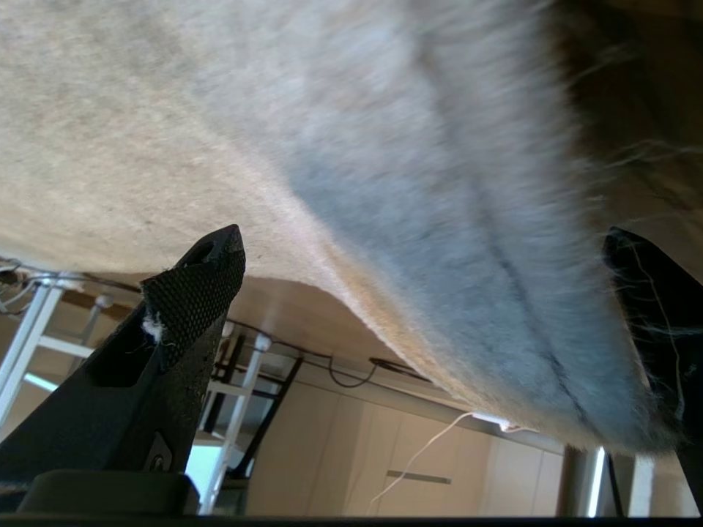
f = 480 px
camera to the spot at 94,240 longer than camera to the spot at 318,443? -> No.
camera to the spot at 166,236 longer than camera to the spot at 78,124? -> Yes.
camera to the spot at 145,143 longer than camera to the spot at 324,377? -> No.
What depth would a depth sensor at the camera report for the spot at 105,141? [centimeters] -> Approximately 23.6cm.
